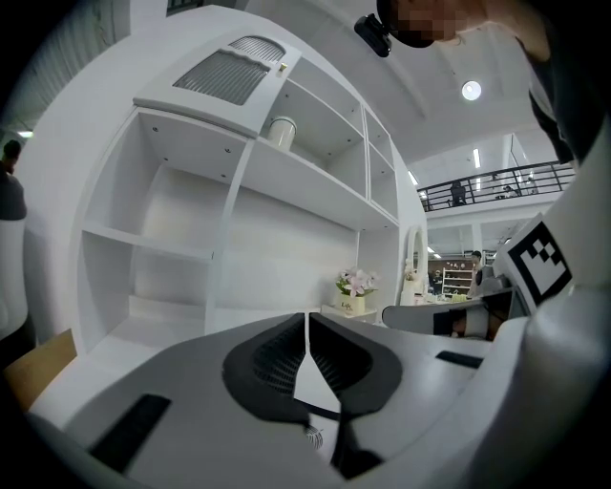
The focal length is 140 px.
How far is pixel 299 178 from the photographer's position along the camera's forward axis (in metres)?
0.385

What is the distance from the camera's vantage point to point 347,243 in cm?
77.6

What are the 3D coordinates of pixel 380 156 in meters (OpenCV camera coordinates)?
(0.362, -0.423, 0.582)

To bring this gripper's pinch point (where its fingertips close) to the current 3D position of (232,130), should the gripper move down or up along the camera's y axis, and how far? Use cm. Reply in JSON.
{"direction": "up", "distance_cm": 28.3}

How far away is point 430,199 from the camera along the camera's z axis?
3.298 metres

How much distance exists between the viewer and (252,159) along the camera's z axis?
0.321 m

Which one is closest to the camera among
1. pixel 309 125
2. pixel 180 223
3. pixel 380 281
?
pixel 180 223

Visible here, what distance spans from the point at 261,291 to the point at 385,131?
1109mm

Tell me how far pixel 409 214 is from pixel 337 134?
1.292 m

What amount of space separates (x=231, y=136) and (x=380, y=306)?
833 mm

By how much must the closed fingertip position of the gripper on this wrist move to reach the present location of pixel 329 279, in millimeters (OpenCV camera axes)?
(114, 119, 577)

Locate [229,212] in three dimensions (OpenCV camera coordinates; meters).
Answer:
(-0.130, -0.055, 0.230)

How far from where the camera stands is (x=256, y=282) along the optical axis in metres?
0.497

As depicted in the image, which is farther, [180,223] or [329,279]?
[329,279]

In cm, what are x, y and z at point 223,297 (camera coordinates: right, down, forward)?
(-27.0, 17.8, 42.9)

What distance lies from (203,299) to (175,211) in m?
0.293

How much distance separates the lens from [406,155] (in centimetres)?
298.1

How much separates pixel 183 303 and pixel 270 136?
1.880 ft

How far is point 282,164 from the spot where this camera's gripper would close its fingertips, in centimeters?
34.5

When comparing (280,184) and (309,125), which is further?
(309,125)

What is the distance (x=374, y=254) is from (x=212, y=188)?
777 millimetres

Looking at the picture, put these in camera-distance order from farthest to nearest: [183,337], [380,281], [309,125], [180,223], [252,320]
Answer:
1. [380,281]
2. [309,125]
3. [252,320]
4. [180,223]
5. [183,337]

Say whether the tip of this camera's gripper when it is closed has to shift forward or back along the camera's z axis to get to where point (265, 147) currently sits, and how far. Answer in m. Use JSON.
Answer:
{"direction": "forward", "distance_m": 0.168}

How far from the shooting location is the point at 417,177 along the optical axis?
341.0cm

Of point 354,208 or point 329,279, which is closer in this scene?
point 354,208

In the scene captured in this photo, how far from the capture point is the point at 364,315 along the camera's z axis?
55.0 cm

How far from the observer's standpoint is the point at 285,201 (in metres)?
0.549
